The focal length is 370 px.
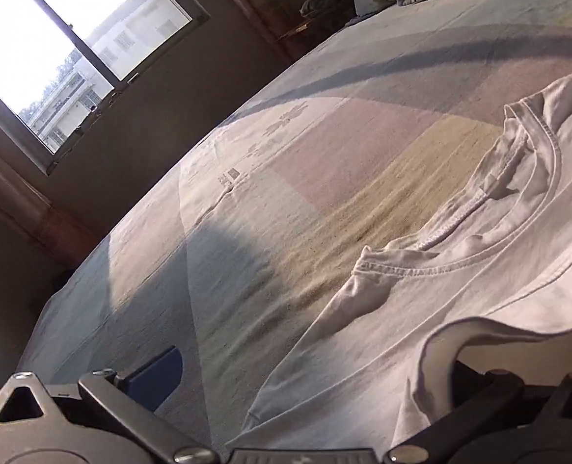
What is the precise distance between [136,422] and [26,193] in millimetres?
2602

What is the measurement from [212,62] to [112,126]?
31.51 inches

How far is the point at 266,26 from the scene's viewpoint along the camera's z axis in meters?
2.140

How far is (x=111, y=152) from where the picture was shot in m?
2.264

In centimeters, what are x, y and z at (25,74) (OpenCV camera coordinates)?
(-190.1, -119.2, 197.7)

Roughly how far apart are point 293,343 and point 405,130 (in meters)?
0.278

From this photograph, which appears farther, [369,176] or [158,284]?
[158,284]

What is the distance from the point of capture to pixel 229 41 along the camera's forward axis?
223.0 cm

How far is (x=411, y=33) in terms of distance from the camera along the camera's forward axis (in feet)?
2.242

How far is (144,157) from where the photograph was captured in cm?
233.5

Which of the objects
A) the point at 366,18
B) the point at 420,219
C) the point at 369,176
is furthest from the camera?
the point at 366,18

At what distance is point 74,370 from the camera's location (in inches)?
22.43

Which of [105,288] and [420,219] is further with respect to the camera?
[105,288]

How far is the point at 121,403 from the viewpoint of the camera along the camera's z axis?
76 mm

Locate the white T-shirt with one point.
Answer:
(566, 207)

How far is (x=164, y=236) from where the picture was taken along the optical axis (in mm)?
710

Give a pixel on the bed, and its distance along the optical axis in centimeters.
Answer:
[306,167], 49.8 centimeters

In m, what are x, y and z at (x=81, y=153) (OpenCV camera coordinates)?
(-1.405, -0.565, 2.201)

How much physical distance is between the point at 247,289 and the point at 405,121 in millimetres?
273
